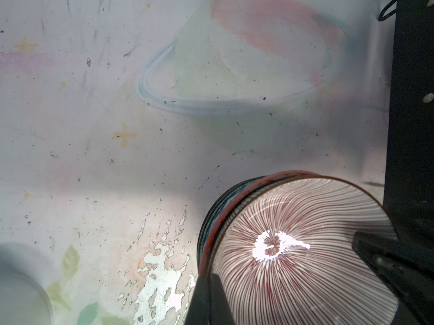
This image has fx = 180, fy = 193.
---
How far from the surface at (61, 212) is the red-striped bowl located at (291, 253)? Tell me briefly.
22.7 centimeters or so.

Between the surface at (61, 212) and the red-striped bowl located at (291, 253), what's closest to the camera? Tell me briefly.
The closer one is the red-striped bowl located at (291, 253).

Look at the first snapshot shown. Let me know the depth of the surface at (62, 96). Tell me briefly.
The surface at (62, 96) sits about 19.7 centimeters away.

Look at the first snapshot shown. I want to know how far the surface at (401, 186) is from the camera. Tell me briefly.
19.1 centimeters.

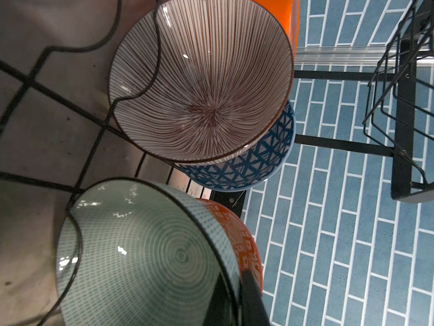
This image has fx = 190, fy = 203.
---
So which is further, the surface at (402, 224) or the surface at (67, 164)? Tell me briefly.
It would be the surface at (402, 224).

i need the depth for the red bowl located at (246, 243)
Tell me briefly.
It's roughly 14.7 centimeters from the lens.

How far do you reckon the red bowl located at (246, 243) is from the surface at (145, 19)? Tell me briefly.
Estimated: 16.7 centimeters.

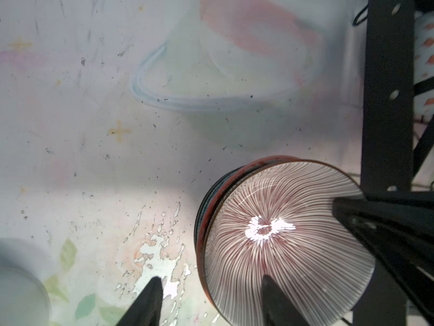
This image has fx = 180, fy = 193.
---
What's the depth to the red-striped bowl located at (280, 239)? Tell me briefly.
About 15.6 centimeters.

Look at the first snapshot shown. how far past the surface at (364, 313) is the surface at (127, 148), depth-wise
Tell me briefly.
Estimated 7.9 centimeters.

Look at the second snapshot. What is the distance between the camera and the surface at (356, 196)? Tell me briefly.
46.1 centimeters or so.

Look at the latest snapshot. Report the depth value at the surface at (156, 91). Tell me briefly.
Approximately 22.5 centimeters.

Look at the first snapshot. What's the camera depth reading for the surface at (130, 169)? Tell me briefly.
19.7 centimeters.

